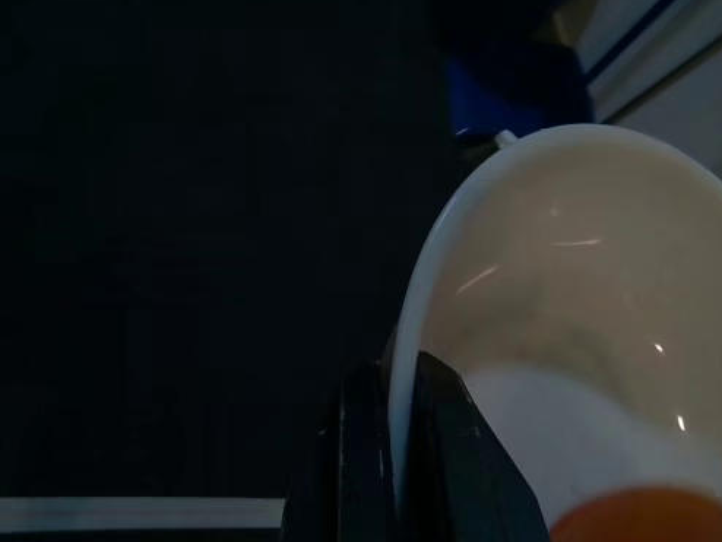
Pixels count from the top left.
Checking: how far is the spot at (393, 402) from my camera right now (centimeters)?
Approximately 8.3 centimeters
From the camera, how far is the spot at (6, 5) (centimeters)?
Approximately 85.0 centimeters
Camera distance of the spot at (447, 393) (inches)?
Approximately 3.3 inches
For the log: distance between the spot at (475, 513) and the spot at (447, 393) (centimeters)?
Approximately 1.9 centimeters
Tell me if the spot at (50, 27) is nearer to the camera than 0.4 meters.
No
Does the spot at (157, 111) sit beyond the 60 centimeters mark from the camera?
Yes
